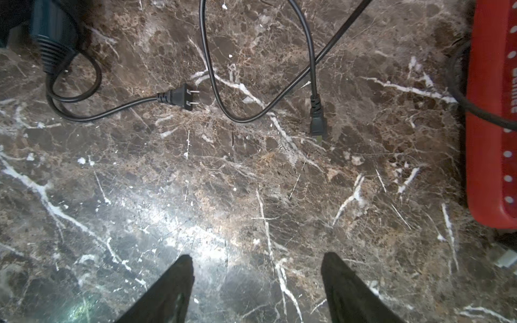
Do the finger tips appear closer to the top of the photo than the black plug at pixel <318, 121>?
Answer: No.
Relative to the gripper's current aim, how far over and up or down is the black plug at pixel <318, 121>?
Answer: Needs 7.3 cm right and 2.9 cm up to point at the black plug at pixel <318, 121>.
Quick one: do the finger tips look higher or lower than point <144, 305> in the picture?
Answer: In the picture, the finger tips appear higher than point <144, 305>.
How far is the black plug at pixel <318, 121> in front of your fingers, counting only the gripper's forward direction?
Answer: About 15.6 cm.
